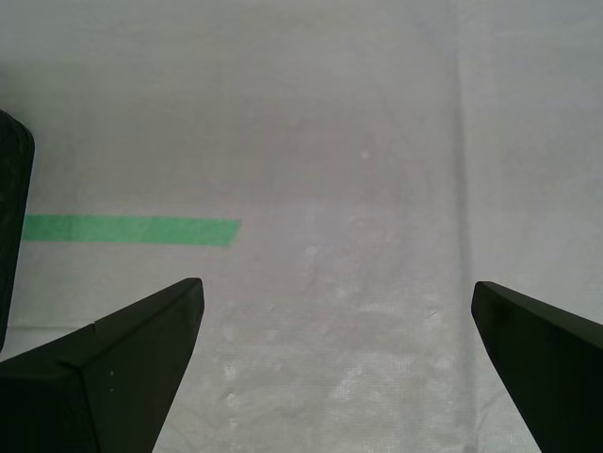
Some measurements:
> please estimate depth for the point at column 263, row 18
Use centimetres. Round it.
29 centimetres
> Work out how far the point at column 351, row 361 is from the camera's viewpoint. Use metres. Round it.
0.25 metres
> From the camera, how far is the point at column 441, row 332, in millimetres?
256 millimetres
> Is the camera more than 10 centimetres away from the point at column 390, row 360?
yes
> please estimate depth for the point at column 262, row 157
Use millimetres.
269 millimetres
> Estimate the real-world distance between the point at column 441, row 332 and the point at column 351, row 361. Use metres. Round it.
0.07 metres
